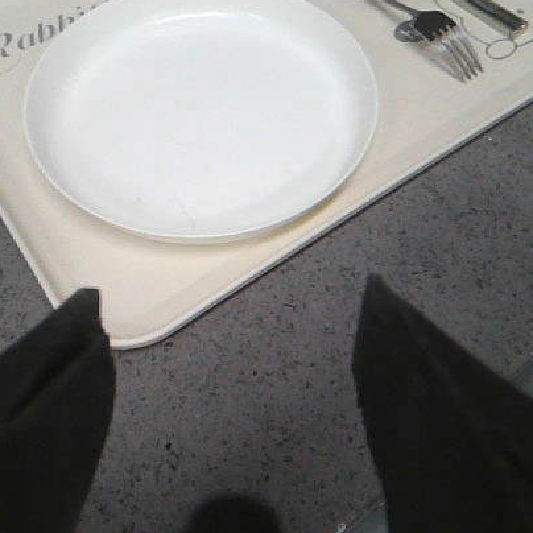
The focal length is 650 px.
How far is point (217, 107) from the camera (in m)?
0.355
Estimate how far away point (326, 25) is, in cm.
37.0
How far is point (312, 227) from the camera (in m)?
0.307
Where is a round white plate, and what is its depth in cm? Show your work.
Pixel: (199, 111)
Opposite edges: (25, 110), (376, 110)
Apparent size = 376 - 25 = 351 px
Real size: about 18.1 cm
Depth = focal length * real size / apparent size = 650 * 18.1 / 351 = 33.5 cm
